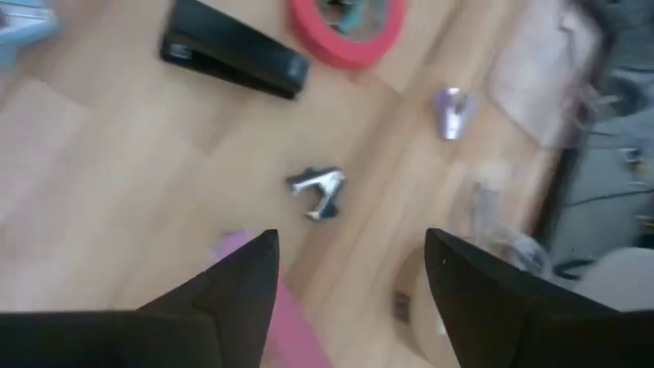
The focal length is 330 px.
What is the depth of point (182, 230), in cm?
27.5
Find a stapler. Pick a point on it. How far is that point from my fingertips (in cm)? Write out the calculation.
Where the fingertips would meet: pixel (356, 242), depth ≈ 10.9 cm
Stapler: pixel (212, 45), depth ≈ 24.3 cm
Ahead = object depth − fingertip depth = 24.3 − 10.9 = 13.4 cm
Right of the fingertips ≈ -9.3 cm
Down from the fingertips ≈ -12.2 cm
Distance = √(ahead² + right² + down²) = √(13.4² + (-9.3)² + (-12.2)²) = 20.4 cm
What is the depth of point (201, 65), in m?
0.278
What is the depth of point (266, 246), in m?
0.089
